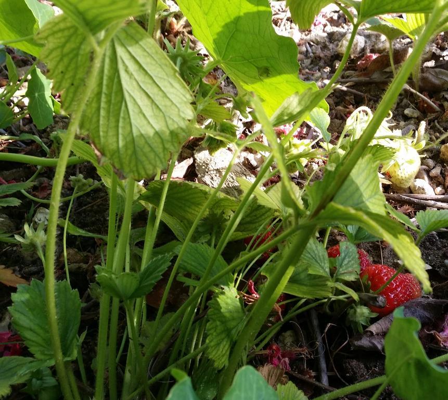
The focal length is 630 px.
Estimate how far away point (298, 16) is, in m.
0.240
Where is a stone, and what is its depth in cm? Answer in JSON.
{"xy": [355, 46], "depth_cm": 46.2}
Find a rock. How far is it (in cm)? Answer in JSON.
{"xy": [218, 169], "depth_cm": 34.4}
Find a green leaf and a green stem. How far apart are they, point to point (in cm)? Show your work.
Green leaf: pixel (137, 105), depth ≈ 20.1 cm
Green stem: pixel (266, 304), depth ≈ 20.8 cm
Difference in the image plane ≈ 7.6 cm
Depth difference = 20.8 - 20.1 = 0.7 cm
Total distance = sqrt(difference in the image plane^2 + depth difference^2) = sqrt(7.6^2 + 0.7^2) = 7.6 cm
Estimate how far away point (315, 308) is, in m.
0.288
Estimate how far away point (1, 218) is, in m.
0.310
